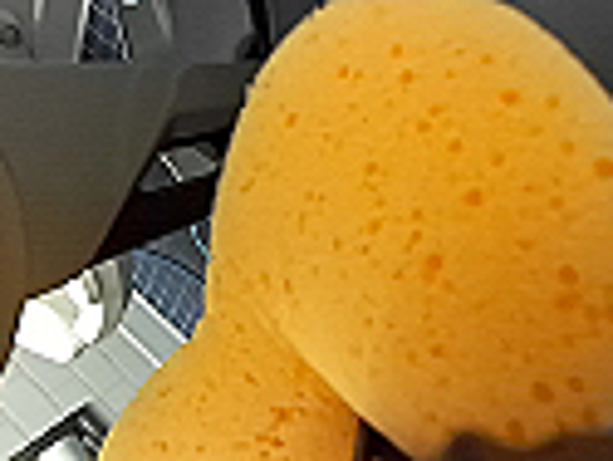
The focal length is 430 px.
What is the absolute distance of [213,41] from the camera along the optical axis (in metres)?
0.534

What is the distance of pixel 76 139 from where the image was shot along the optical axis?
0.507 feet

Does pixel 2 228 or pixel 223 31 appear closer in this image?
pixel 2 228

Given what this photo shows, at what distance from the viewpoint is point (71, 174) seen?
0.152 meters

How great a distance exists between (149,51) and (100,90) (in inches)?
19.28

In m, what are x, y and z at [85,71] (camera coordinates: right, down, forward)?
(-0.080, -0.058, 0.161)

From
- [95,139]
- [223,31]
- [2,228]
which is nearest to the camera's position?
[2,228]

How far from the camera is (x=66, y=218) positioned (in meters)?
0.150

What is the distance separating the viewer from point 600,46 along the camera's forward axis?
1.044 ft

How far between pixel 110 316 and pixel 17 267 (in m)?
0.533

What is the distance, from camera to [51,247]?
0.146 metres

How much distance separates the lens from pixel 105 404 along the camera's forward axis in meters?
0.897

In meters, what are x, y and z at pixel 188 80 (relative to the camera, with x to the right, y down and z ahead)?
(-0.053, -0.067, 0.196)

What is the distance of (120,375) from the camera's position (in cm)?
94.9

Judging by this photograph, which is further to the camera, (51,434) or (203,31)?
(51,434)

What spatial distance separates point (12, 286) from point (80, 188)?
0.051 metres

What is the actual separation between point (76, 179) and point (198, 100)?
6.9 cm
